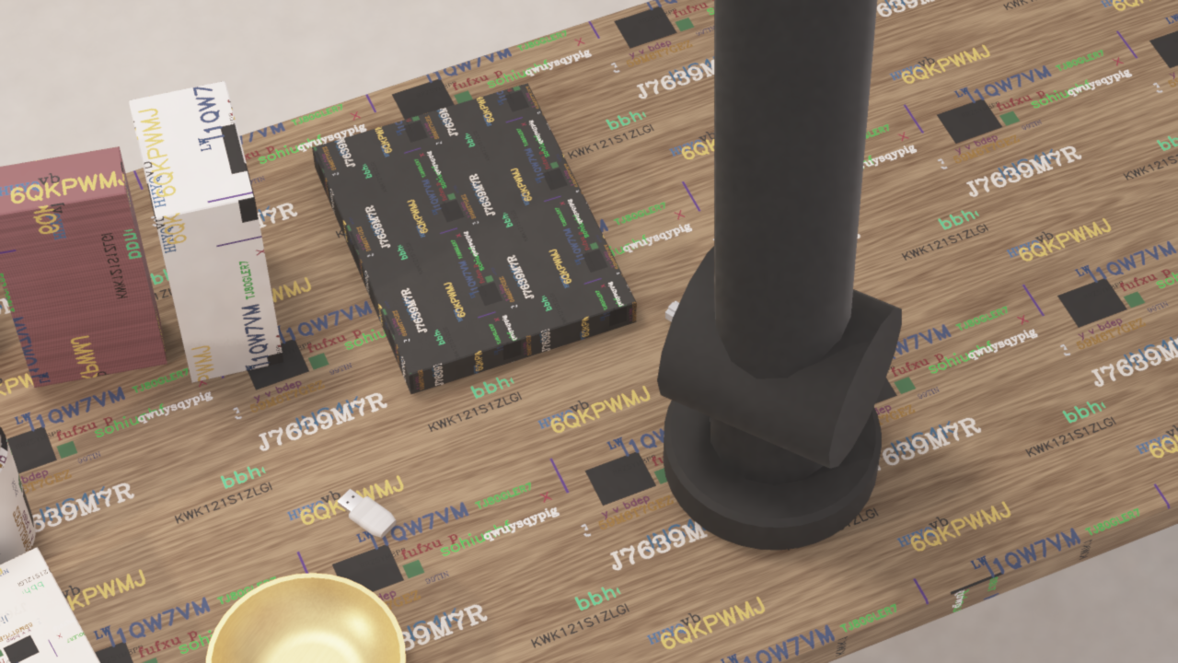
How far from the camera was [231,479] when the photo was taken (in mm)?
1673

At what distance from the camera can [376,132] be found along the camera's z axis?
1807mm

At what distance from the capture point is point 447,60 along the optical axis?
9.335ft

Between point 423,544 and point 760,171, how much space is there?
0.406 metres

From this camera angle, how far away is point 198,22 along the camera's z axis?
2.879 m

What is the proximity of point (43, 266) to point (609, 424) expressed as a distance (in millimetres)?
370

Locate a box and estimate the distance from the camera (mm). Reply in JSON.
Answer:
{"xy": [76, 268], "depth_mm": 1624}

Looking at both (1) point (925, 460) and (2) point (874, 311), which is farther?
(1) point (925, 460)

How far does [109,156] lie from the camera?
159.4 cm

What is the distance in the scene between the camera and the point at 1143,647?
242.6cm

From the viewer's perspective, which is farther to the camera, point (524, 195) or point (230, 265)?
point (524, 195)

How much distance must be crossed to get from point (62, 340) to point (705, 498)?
42.2cm

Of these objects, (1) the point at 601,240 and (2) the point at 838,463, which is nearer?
(2) the point at 838,463

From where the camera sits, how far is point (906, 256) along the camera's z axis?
1.772 metres

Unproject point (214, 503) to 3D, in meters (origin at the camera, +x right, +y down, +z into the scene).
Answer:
(-0.236, 0.108, 1.663)

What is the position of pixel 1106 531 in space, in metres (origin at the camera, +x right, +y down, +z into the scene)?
(0.324, 0.125, 1.648)

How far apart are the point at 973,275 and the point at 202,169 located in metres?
0.522

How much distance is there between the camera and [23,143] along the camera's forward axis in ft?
9.126
